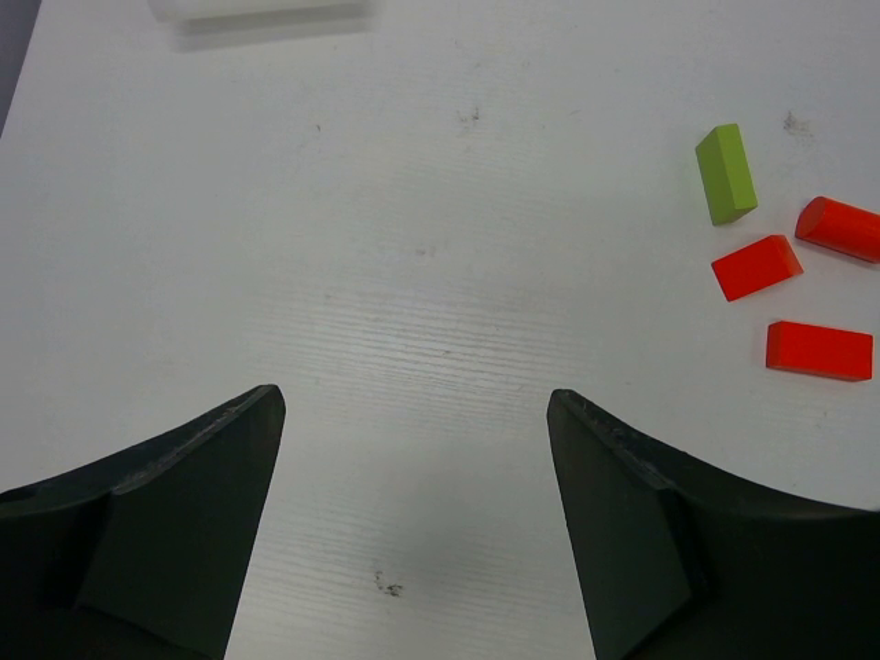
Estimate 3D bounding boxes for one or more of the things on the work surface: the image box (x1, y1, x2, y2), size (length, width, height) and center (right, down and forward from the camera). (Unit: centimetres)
1. green rectangular block: [696, 124, 758, 226], [5.1, 1.7, 2.5], [16.0, -8.5, 30.4] cm
2. red rectangular block: [712, 235, 803, 301], [3.8, 2.5, 1.8], [17.6, -3.5, 30.0] cm

